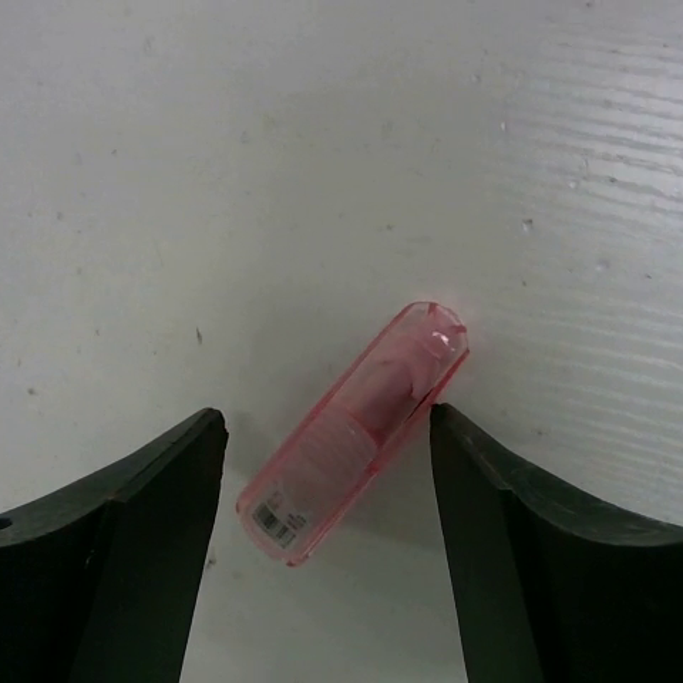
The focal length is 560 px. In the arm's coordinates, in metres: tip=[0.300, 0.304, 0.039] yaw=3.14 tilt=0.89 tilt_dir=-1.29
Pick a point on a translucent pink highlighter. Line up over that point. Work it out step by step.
Translucent pink highlighter: pixel (352, 433)
Going straight down, the gripper lands at: (330, 417)
Offset right in the picture ≈ 0.006 m
Offset up in the picture ≈ -0.004 m
Picture right, in the arm's axes = (cos(yaw), sin(yaw)) = (cos(3.14), sin(3.14)) = (-1.000, 0.002)
Picture up, in the arm's axes = (-sin(yaw), cos(yaw)) = (-0.002, -1.000)
Move = offset right × picture right + offset up × picture up = 0.006 × (-1.000, 0.002) + (-0.004) × (-0.002, -1.000) = (-0.006, 0.004) m
Goal = tip + move = (0.300, 0.304) + (-0.006, 0.004) = (0.294, 0.308) m
Length of the move = √((-0.006)² + 0.004²) = 0.007 m
Lined up to begin with (within 0.02 m)? 0.007 < 0.02, so yes
